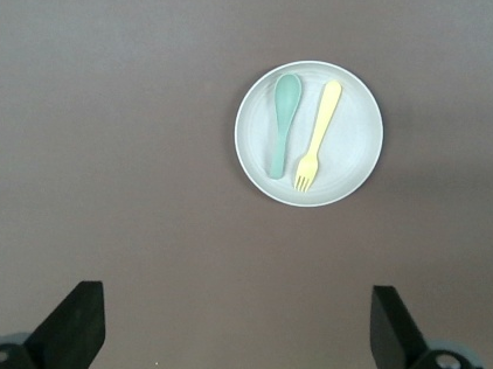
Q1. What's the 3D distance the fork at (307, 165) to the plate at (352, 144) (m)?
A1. 0.069

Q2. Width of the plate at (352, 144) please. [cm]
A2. 20.0

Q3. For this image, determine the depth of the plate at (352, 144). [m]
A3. 0.630

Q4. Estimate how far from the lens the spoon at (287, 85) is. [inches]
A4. 23.9

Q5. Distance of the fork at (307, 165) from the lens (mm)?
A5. 627

